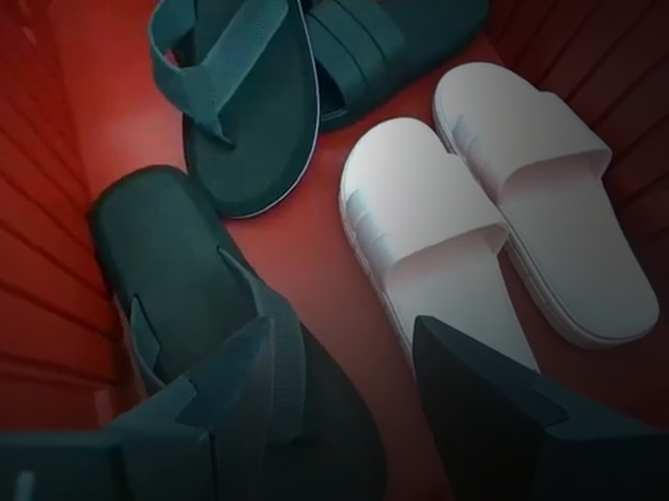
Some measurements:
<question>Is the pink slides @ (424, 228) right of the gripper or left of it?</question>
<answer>Right.</answer>
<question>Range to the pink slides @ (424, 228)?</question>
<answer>11.7in.</answer>
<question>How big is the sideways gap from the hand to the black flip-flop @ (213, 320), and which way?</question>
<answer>2.9in left.</answer>
